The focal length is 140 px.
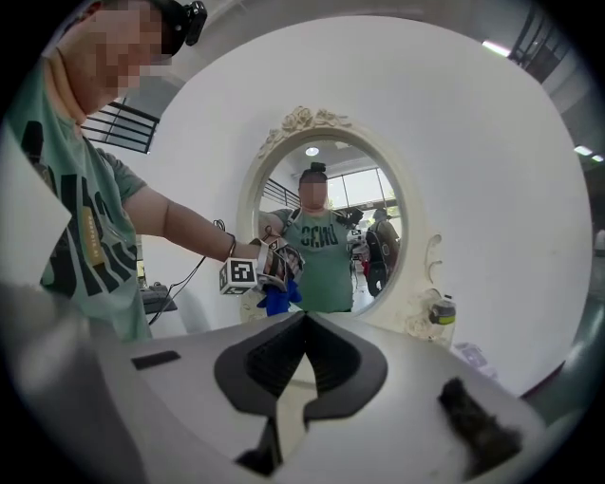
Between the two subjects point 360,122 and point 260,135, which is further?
point 260,135

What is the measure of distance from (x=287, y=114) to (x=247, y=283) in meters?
0.523

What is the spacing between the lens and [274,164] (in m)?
0.444

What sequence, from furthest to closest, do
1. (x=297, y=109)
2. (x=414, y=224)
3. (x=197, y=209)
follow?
(x=197, y=209)
(x=297, y=109)
(x=414, y=224)

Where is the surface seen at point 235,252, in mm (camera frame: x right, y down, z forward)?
(-166, 27, 335)

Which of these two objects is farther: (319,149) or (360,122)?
(319,149)

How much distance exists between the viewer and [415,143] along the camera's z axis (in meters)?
0.255

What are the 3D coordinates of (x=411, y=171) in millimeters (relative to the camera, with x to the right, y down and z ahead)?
(257, -167, 268)

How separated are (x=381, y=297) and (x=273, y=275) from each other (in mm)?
286

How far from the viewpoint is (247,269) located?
12.03 inches

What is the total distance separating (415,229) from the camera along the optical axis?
0.274 metres

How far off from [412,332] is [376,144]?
0.479 m

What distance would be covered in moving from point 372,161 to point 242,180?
42.4 centimetres

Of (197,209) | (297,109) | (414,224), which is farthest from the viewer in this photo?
(197,209)

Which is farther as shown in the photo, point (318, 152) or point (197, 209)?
point (197, 209)

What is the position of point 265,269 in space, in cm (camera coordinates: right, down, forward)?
(-9.0, 6.8, 34.2)

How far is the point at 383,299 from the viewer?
1.040 ft

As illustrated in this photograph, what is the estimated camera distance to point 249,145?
0.449 m

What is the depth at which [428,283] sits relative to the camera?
269 millimetres

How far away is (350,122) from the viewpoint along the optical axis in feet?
1.013

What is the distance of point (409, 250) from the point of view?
0.924 feet

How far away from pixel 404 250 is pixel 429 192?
151 mm

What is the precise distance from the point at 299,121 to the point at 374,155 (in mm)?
240
